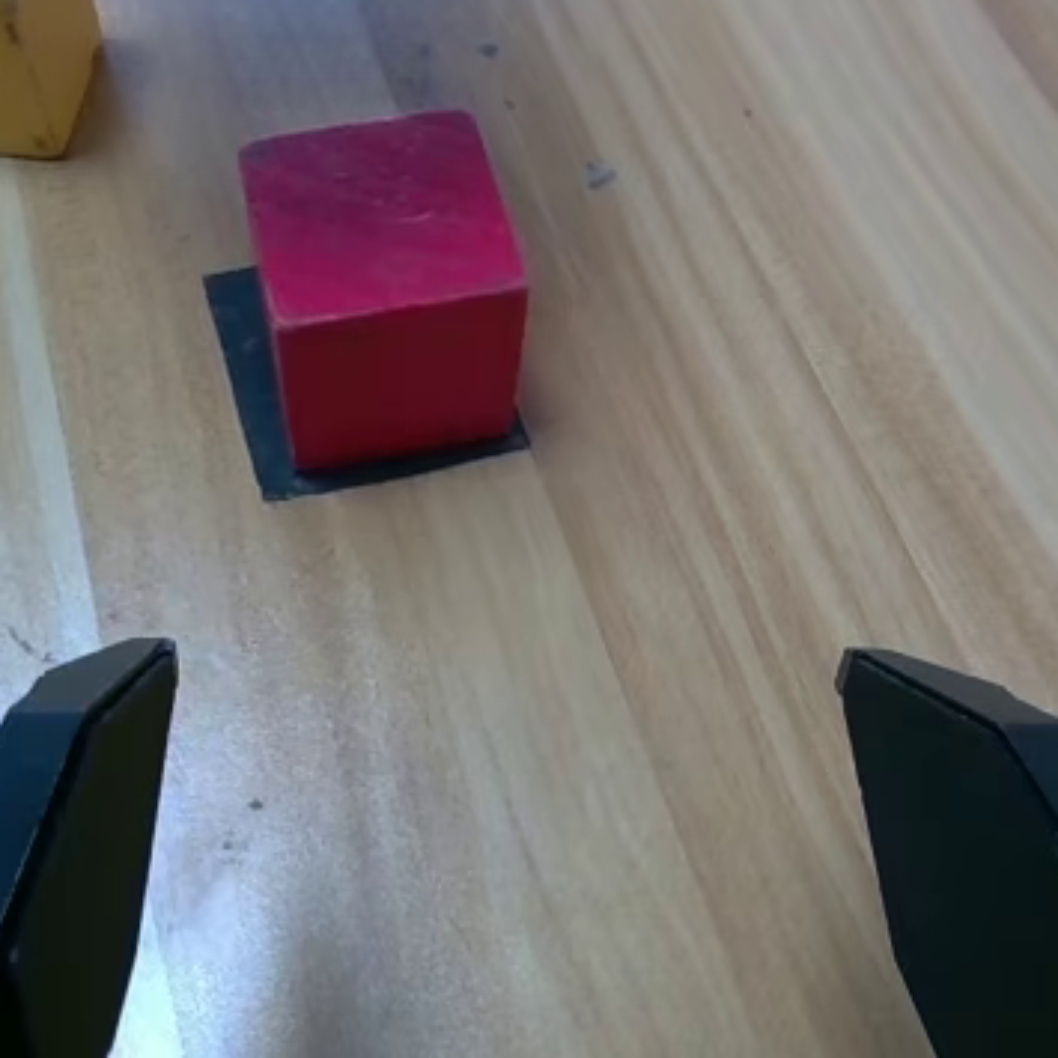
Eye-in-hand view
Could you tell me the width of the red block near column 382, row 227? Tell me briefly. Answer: Best guess: 0.041 m.
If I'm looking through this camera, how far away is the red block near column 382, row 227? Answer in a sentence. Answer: I'd say 0.188 m.
